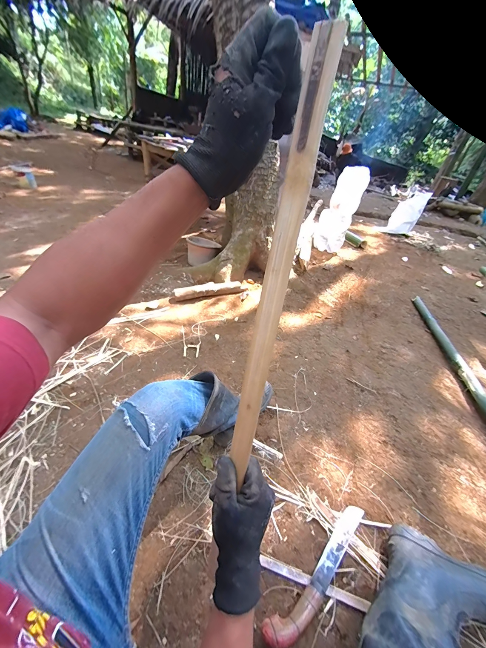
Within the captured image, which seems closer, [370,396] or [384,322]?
[370,396]

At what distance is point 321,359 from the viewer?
1.137 meters

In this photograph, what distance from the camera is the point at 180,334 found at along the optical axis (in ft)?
4.055

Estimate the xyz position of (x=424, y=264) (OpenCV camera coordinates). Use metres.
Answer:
(1.564, -0.512, 2.170)

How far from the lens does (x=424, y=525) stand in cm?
65.9

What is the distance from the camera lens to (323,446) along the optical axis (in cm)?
80.5

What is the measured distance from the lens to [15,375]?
7.80 inches

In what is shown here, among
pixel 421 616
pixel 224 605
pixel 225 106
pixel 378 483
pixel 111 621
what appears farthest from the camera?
pixel 378 483

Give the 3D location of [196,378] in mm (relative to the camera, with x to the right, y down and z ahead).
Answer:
(-113, 133, 614)

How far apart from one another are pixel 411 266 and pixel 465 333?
0.898 meters

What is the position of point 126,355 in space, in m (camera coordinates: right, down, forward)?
(-0.506, 0.137, 1.090)

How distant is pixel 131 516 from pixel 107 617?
0.110 metres

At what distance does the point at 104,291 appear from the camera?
24.8 centimetres

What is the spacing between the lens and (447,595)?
484 millimetres

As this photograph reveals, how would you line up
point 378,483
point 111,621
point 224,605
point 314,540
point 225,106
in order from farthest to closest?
point 378,483 > point 314,540 > point 111,621 > point 224,605 > point 225,106

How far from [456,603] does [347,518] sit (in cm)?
22.4

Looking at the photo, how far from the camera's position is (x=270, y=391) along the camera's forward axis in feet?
2.909

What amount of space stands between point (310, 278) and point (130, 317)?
1197mm

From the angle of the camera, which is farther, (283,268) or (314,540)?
(314,540)

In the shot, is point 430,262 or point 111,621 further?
point 430,262

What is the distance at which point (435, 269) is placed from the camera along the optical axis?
2.105 meters

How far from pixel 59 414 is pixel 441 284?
239.1cm

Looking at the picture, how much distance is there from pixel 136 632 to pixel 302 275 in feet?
5.681
